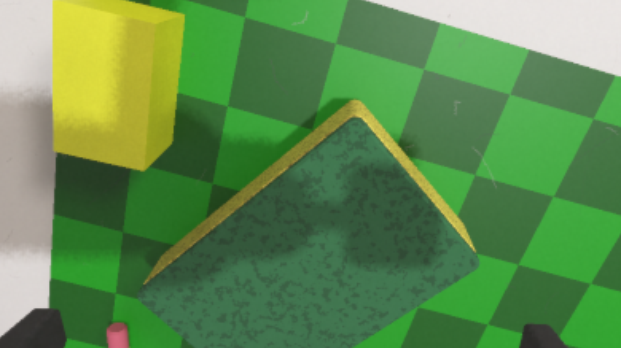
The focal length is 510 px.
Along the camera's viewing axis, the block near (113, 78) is 0.168 metres out.
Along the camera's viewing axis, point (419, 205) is 0.177 metres out.
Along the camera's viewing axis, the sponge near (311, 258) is 0.188 metres out.
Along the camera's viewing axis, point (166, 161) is 0.212 metres out.
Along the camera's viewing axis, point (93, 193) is 0.219 metres out.
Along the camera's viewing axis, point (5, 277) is 0.242 metres out.
